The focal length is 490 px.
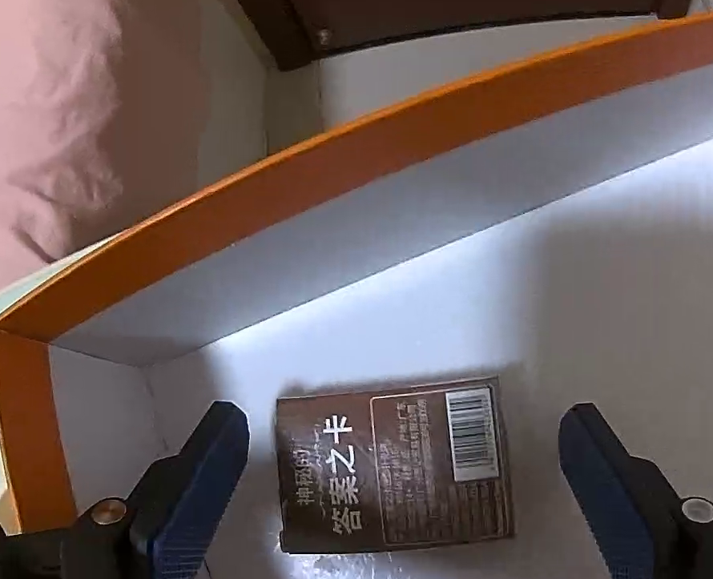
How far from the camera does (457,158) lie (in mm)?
98

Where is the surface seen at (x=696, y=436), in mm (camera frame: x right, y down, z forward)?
(95, 43, 110)

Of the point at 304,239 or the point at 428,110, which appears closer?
the point at 428,110

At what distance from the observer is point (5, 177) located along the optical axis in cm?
32.9

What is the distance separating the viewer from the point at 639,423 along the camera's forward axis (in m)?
0.12

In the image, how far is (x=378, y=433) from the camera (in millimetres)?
121

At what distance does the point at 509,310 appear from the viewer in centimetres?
13.1

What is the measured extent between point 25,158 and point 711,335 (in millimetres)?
457

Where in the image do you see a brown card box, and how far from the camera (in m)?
(397, 468), 0.118 m

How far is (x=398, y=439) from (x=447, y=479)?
1.6cm

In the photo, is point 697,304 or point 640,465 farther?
point 697,304

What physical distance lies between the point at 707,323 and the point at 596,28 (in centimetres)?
88.3

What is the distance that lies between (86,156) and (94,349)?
310 mm

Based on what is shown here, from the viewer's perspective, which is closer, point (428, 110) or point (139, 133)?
point (428, 110)

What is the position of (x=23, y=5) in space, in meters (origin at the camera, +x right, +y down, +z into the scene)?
(-0.363, -0.295, 0.366)

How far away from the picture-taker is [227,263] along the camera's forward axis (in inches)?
4.20

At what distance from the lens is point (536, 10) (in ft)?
2.46

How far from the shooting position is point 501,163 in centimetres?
10.5
